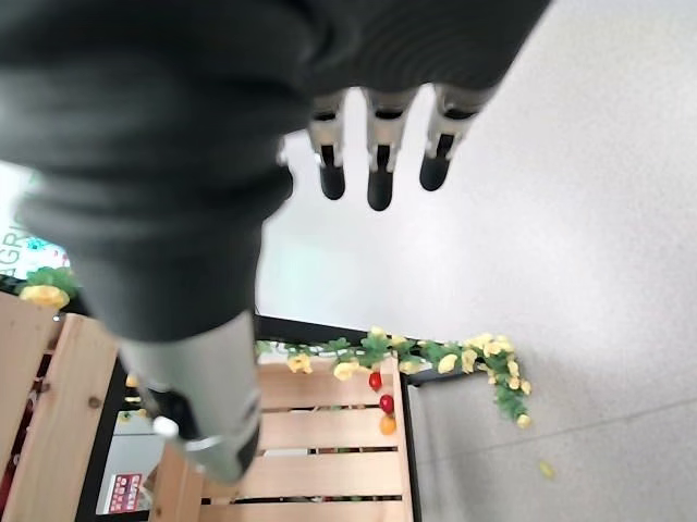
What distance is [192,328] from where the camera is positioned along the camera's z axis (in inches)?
3.08

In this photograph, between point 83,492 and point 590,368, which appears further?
point 590,368

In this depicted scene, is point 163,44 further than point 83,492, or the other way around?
point 83,492

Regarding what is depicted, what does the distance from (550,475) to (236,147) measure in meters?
0.764

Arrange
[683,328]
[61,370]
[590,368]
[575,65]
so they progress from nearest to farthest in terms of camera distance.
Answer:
[61,370]
[683,328]
[590,368]
[575,65]

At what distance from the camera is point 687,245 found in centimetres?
51.0

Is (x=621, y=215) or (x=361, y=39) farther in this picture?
(x=621, y=215)

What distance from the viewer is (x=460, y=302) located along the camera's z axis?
82.6 cm

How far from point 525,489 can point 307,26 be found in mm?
797

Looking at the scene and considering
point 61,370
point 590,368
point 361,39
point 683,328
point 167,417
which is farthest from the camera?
point 590,368

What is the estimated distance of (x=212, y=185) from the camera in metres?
0.061

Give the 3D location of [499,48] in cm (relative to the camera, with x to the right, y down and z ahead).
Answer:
(3.7, -5.2, 7.7)

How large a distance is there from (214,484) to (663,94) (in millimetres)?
1024

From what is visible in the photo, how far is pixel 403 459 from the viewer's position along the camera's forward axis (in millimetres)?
513

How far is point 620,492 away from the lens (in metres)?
0.518

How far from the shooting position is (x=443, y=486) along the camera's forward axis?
767 mm

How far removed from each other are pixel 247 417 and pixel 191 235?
66mm

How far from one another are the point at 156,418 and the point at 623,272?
28.20 inches

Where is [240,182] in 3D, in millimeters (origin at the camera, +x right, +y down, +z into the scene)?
(-17, -18, 64)

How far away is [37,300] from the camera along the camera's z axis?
34.4 cm

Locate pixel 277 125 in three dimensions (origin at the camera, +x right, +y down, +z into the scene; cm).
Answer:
(-1.0, -2.8, 6.2)

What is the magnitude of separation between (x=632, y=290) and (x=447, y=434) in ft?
1.528

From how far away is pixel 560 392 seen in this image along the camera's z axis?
613mm
